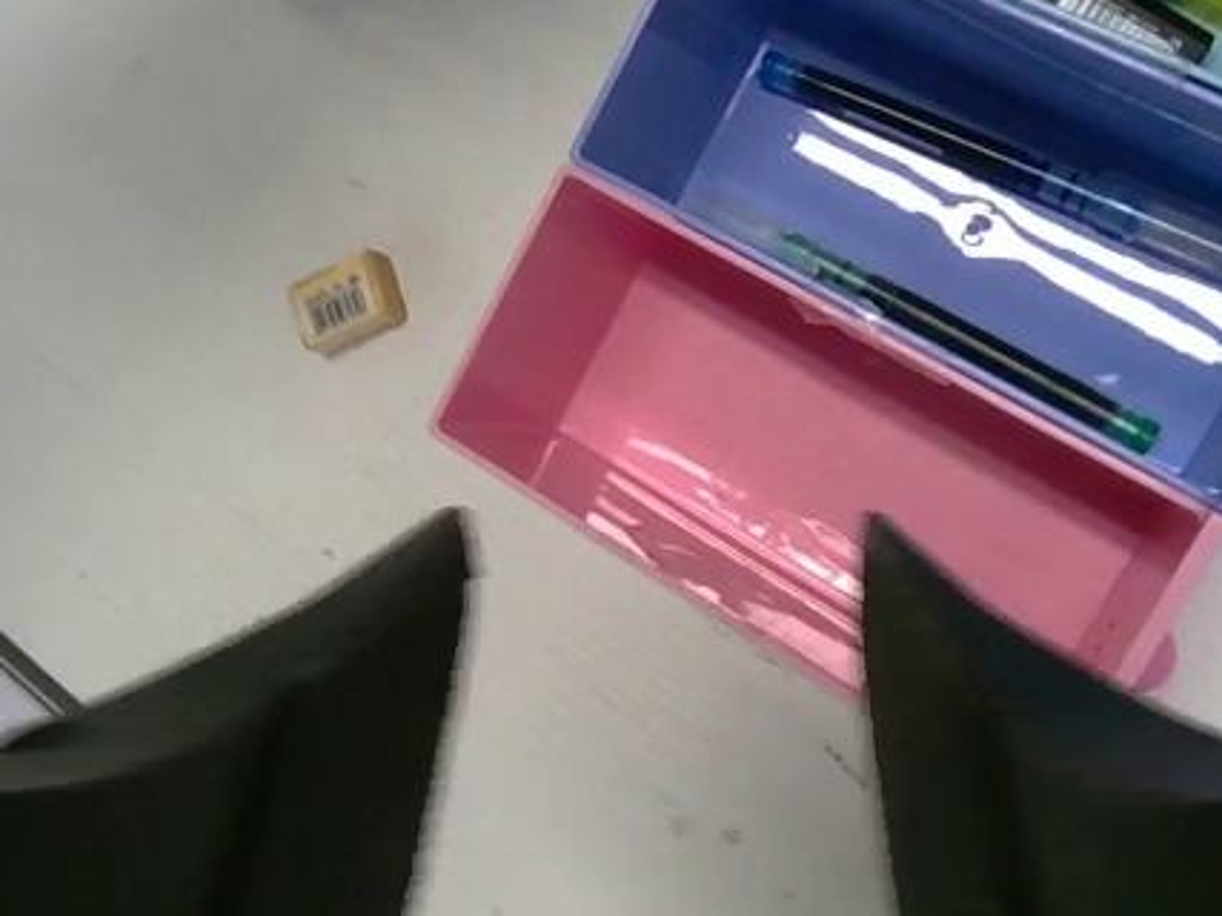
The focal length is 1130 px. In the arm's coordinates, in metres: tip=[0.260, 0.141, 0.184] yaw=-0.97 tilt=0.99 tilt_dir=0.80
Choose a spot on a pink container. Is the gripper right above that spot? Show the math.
Pink container: pixel (719, 422)
Where the gripper would land: (871, 515)
Offset right in the picture ~ -0.044 m
Offset up in the picture ~ 0.026 m
Picture right, in the arm's axes = (cos(yaw), sin(yaw)) = (cos(-0.97), sin(-0.97)) = (0.565, -0.825)
Picture up, in the arm's axes = (-sin(yaw), cos(yaw)) = (0.825, 0.565)
Move = offset right * picture right + offset up * picture up = -0.044 * (0.565, -0.825) + 0.026 * (0.825, 0.565) = (-0.003, 0.051) m
Target = tip + move = (0.260, 0.141) + (-0.003, 0.051) = (0.257, 0.192) m
Length of the move = sqrt((-0.003)**2 + 0.051**2) = 0.051 m
Lined up (within 0.02 m)? 0.051 >= 0.02, so no
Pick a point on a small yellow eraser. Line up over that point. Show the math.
Small yellow eraser: pixel (350, 301)
Where the gripper would land: (871, 515)
Offset right in the picture ~ -0.162 m
Offset up in the picture ~ 0.065 m
Picture right, in the arm's axes = (cos(yaw), sin(yaw)) = (cos(-0.97), sin(-0.97)) = (0.565, -0.825)
Picture up, in the arm's axes = (-sin(yaw), cos(yaw)) = (0.825, 0.565)
Move = offset right * picture right + offset up * picture up = -0.162 * (0.565, -0.825) + 0.065 * (0.825, 0.565) = (-0.038, 0.170) m
Target = tip + move = (0.260, 0.141) + (-0.038, 0.170) = (0.222, 0.311) m
Length of the move = sqrt((-0.038)**2 + 0.170**2) = 0.174 m
Already lined up (within 0.02 m)? 0.174 >= 0.02, so no
